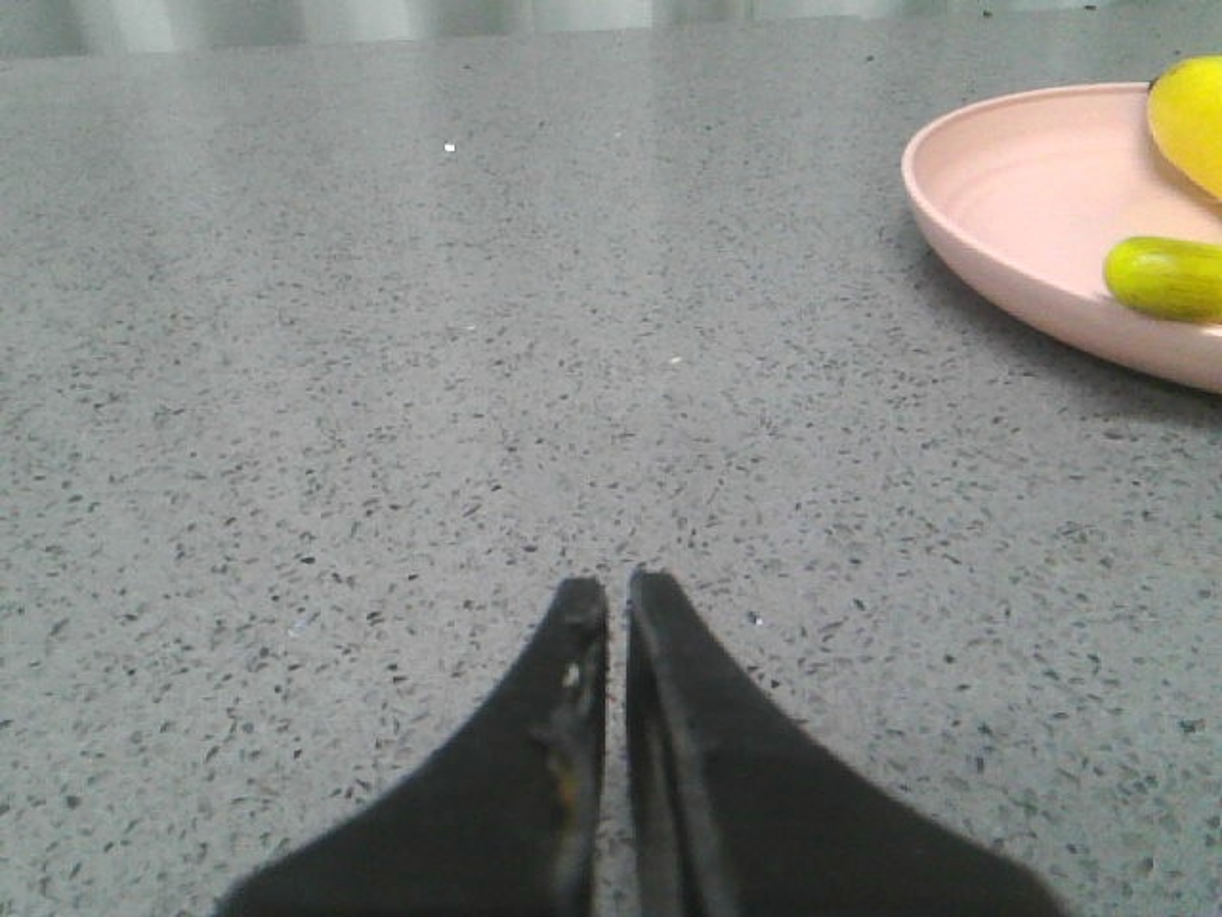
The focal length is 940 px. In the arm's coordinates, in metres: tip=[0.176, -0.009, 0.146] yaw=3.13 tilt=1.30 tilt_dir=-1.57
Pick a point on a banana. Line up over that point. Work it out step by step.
Banana: at (1186, 96)
Spot straight below the gripper: (606, 862)
Gap right in the picture ≈ 0.189 m
Gap up in the picture ≈ 0.239 m
Picture right, in the arm's axes = (cos(yaw), sin(yaw)) = (cos(3.13), sin(3.13)) = (-1.000, 0.012)
Picture up, in the arm's axes = (-sin(yaw), cos(yaw)) = (-0.012, -1.000)
Move = gap right · picture right + gap up · picture up = 0.189 · (-1.000, 0.012) + 0.239 · (-0.012, -1.000) = (-0.192, -0.237) m
Goal = tip + move = (0.176, -0.009) + (-0.192, -0.237) = (-0.016, -0.246) m
Length of the move = √((-0.192)² + (-0.237)²) = 0.305 m
Already lined up (within 0.02 m)? 0.305 ≥ 0.02, so no
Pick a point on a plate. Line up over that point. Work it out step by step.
Plate: at (1024, 182)
Spot straight below the gripper: (606, 862)
Gap right in the picture ≈ 0.147 m
Gap up in the picture ≈ 0.246 m
Picture right, in the arm's axes = (cos(yaw), sin(yaw)) = (cos(3.13), sin(3.13)) = (-1.000, 0.012)
Picture up, in the arm's axes = (-sin(yaw), cos(yaw)) = (-0.012, -1.000)
Move = gap right · picture right + gap up · picture up = 0.147 · (-1.000, 0.012) + 0.246 · (-0.012, -1.000) = (-0.150, -0.244) m
Goal = tip + move = (0.176, -0.009) + (-0.150, -0.244) = (0.026, -0.253) m
Length of the move = √((-0.150)² + (-0.244)²) = 0.286 m
Already lined up (within 0.02 m)? 0.286 ≥ 0.02, so no
